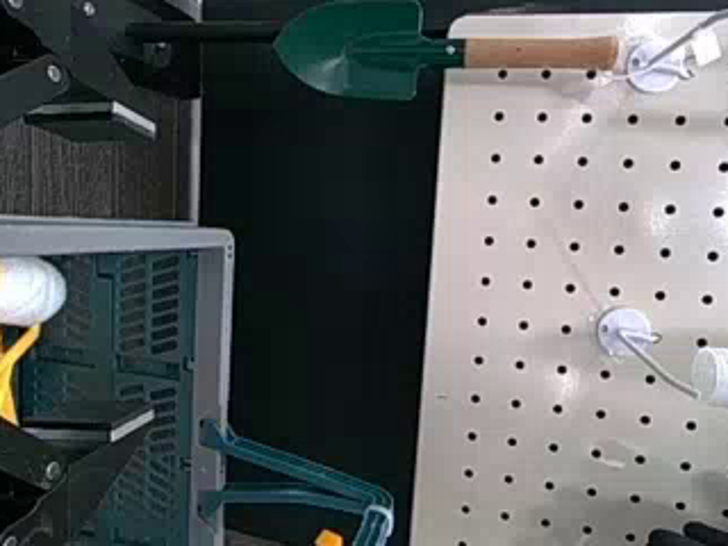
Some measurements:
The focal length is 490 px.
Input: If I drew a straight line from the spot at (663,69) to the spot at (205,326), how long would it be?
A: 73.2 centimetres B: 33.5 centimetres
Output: B
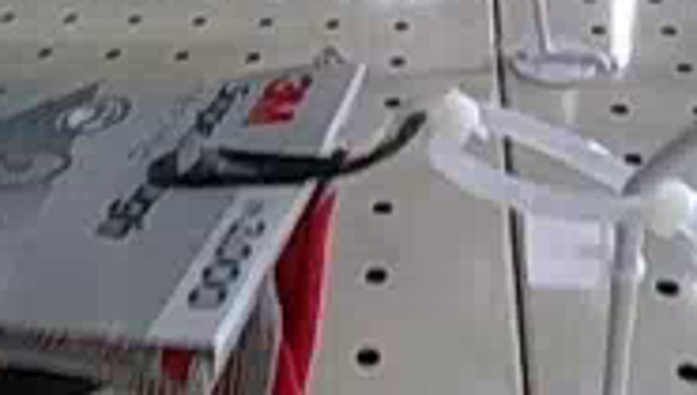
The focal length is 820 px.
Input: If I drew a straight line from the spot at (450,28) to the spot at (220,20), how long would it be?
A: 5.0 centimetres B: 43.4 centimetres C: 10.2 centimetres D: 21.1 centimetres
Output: C
